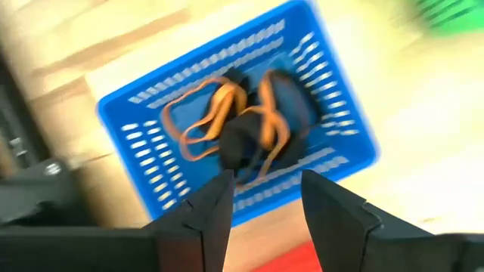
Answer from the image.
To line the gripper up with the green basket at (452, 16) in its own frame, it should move 131 mm right and 77 mm up.
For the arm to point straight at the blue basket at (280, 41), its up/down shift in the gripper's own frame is 61 mm up.
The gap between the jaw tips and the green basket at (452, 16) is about 176 mm.
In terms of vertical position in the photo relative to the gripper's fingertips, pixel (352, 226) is further down.
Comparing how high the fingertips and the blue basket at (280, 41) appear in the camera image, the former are lower.
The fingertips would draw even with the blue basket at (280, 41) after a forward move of 104 mm.
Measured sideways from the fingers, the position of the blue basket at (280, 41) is 17 mm right.
